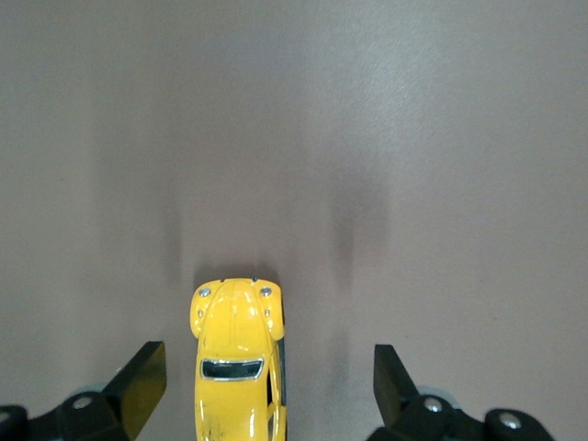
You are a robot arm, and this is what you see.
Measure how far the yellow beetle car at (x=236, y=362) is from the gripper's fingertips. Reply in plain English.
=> The gap from the gripper tips to the yellow beetle car at (x=236, y=362) is around 1.7 centimeters.
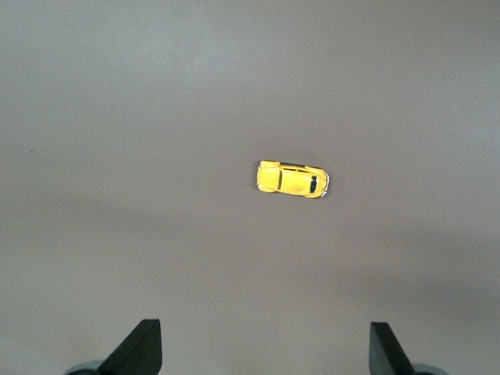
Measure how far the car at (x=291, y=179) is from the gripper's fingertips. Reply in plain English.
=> The gap from the gripper tips to the car at (x=291, y=179) is around 36.9 centimeters.
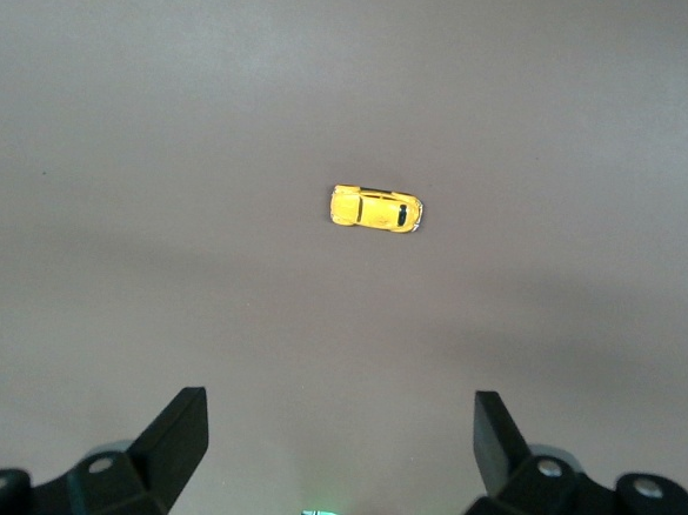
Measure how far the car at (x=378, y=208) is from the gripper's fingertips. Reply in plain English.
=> The gap from the gripper tips to the car at (x=378, y=208) is around 37.2 centimeters.
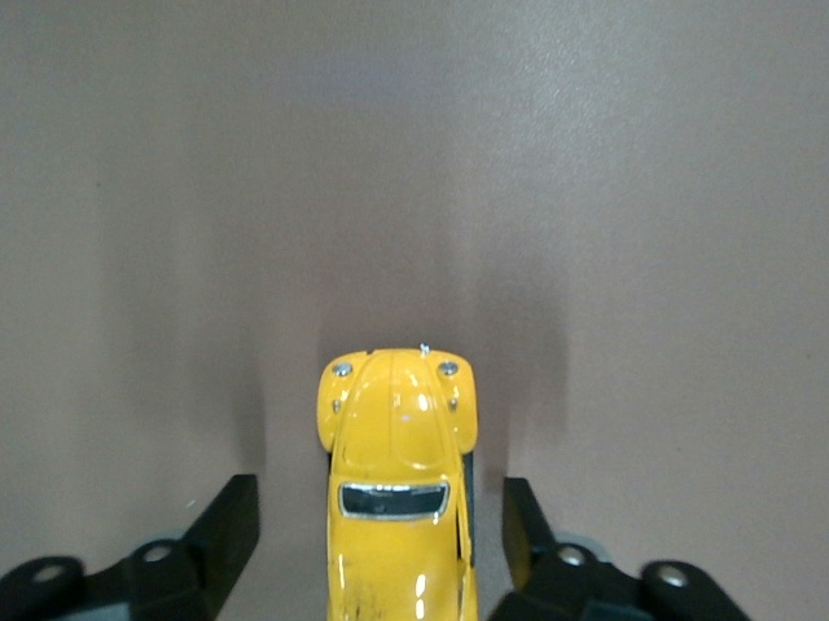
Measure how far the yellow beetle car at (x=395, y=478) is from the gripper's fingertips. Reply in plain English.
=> The gap from the gripper tips to the yellow beetle car at (x=395, y=478) is around 3.9 centimeters.
